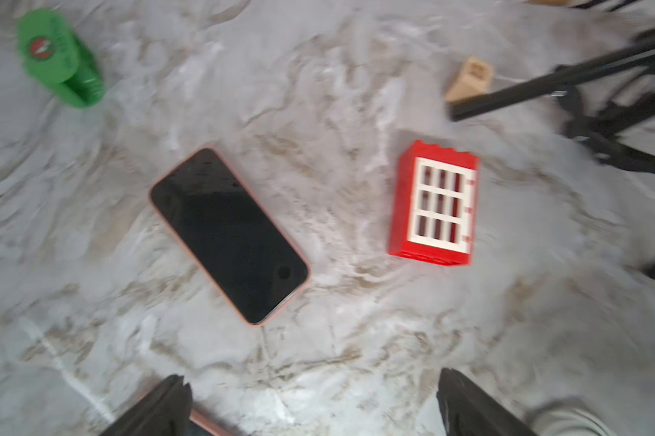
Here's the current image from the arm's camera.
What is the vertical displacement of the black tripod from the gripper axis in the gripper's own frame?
Up by 6.5 cm
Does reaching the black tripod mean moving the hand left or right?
Right
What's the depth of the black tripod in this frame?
26.4 cm
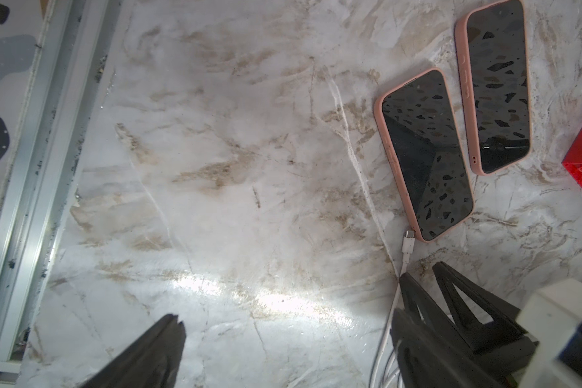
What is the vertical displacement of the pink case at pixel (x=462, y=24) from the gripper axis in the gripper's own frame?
Up by 12.8 cm
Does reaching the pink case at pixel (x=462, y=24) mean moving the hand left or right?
Right
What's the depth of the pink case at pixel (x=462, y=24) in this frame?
20.5 cm
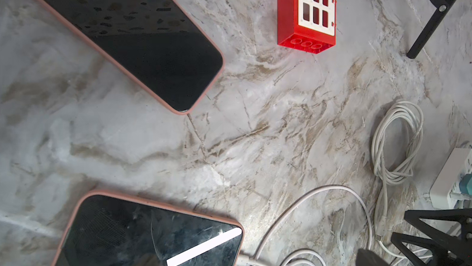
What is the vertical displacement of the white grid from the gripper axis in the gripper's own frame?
Up by 11.8 cm
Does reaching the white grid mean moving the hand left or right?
Right
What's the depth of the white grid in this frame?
22.5 cm
